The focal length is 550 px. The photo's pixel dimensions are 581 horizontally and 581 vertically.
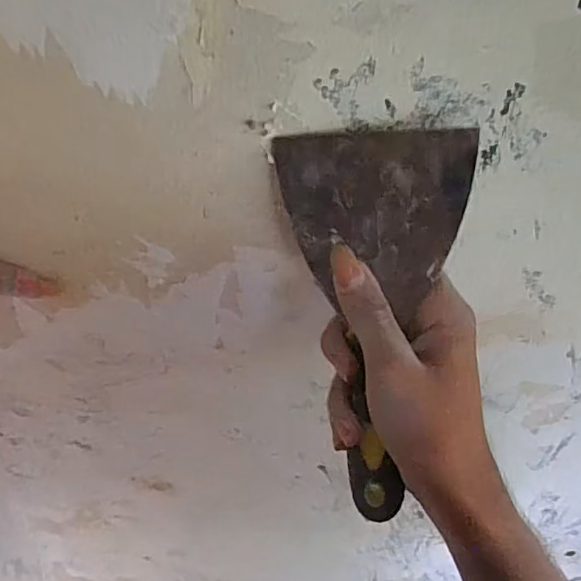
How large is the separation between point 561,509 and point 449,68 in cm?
42.8

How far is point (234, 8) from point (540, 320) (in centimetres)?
25.2

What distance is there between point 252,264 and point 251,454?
19.0 centimetres

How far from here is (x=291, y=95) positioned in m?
0.273

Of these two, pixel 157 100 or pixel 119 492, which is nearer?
pixel 157 100

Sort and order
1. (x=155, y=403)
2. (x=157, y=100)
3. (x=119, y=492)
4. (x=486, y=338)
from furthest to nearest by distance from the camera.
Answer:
(x=119, y=492)
(x=155, y=403)
(x=486, y=338)
(x=157, y=100)

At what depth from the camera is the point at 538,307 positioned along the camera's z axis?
1.119 ft

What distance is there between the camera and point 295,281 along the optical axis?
1.097 ft

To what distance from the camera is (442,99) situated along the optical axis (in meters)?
0.270

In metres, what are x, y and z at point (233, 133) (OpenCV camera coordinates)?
(-0.027, -0.077, 0.286)

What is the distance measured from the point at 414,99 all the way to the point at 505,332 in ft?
0.554

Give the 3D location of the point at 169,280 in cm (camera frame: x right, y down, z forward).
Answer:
(-7.2, -0.5, 34.1)

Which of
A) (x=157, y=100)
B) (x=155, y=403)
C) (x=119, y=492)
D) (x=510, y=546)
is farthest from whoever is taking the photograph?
(x=119, y=492)

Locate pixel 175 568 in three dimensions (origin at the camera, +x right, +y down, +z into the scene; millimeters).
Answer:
(-124, 299, 579)

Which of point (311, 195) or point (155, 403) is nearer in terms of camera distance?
point (311, 195)

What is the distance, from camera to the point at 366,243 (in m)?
0.282

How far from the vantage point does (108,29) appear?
26.3 cm

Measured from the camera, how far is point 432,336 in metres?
0.264

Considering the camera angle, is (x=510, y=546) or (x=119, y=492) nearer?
(x=510, y=546)

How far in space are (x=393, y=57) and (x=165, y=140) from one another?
0.118 m

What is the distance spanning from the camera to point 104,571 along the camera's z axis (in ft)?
1.920

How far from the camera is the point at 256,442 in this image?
1.427ft

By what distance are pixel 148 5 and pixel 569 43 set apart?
188 mm
